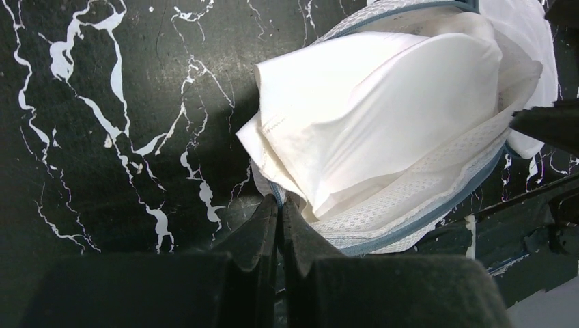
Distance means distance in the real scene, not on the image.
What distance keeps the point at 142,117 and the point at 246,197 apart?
8.5 cm

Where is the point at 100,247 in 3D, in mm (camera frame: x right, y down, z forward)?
(-113, 50, 181)

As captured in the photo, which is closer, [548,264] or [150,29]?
[150,29]

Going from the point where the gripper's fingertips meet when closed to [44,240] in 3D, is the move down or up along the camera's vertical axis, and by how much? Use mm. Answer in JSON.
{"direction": "down", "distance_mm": 25}

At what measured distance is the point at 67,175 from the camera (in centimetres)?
17.0

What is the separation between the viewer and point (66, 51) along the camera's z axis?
0.163 m

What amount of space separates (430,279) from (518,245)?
0.392m

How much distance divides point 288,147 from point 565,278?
1.473ft

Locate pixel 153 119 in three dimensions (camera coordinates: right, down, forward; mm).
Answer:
(-81, -29, 182)

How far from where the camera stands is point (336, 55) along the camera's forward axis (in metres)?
0.129

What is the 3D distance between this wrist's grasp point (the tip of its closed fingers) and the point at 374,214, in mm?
51

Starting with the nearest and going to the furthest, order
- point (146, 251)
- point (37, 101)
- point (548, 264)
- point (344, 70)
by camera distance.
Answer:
1. point (344, 70)
2. point (37, 101)
3. point (146, 251)
4. point (548, 264)

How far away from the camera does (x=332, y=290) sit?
31mm

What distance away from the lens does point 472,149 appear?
0.172 meters

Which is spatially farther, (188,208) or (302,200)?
(188,208)

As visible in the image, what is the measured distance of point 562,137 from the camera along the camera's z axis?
132mm

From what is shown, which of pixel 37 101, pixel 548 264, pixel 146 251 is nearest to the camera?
pixel 37 101

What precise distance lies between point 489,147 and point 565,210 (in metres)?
0.273

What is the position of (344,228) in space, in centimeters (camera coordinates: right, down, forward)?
(3.1, 3.1, 15.0)

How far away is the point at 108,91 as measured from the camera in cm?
17.2

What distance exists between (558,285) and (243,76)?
0.453 m

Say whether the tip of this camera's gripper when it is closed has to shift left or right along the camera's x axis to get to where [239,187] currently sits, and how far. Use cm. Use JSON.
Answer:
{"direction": "left", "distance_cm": 2.9}

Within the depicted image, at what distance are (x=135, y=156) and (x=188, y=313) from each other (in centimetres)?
17.4

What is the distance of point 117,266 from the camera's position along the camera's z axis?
3.3cm

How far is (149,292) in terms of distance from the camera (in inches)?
1.22

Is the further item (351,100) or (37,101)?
(37,101)

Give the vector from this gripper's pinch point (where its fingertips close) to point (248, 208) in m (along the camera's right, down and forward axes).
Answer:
(-0.023, 0.012, 0.061)
